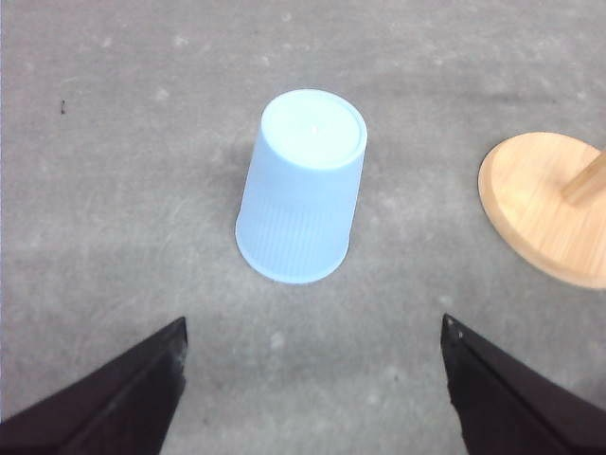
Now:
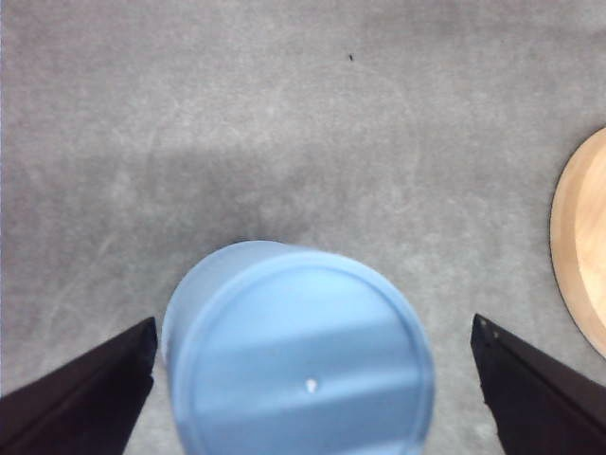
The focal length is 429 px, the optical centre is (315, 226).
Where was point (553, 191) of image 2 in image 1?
[478, 170]
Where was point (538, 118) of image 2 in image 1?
[462, 134]
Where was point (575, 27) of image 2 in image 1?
[481, 92]
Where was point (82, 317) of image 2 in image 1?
[190, 215]
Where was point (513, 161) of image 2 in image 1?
[449, 154]
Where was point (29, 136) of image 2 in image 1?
[169, 133]
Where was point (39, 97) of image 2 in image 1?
[175, 117]
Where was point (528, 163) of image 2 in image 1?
[459, 156]
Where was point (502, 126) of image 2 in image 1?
[439, 137]
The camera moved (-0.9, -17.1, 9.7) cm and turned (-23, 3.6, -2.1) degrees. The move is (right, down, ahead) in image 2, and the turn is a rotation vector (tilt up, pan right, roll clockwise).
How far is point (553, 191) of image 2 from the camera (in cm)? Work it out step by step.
In image 1: (478, 170)
Lens distortion: small
Corrected for the turn = (478, 170) rotated by (23, -3.6, 2.1) degrees = (474, -15)
Disparity in y = -15 − 191 = -206 px
Pixels from centre = -15 − 226 = -241 px
Depth = (focal length × move down − pixels from centre × move ahead) ÷ disparity = (429 × (-17.1) − (-241) × 9.7) ÷ (-206) = (-7335.9 − (-2337.7)) ÷ (-206) = -4998.2 ÷ (-206) = 24.3 cm
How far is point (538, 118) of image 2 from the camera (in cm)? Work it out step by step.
In image 1: (462, 134)
Lens distortion: small
Corrected for the turn = (462, 134) rotated by (23, -3.6, 2.1) degrees = (464, -64)
Disparity in y = -64 − 118 = -182 px
Pixels from centre = -64 − 226 = -290 px
Depth = (focal length × move down − pixels from centre × move ahead) ÷ disparity = (429 × (-17.1) − (-290) × 9.7) ÷ (-182) = (-7335.9 − (-2813)) ÷ (-182) = -4522.9 ÷ (-182) = 24.9 cm
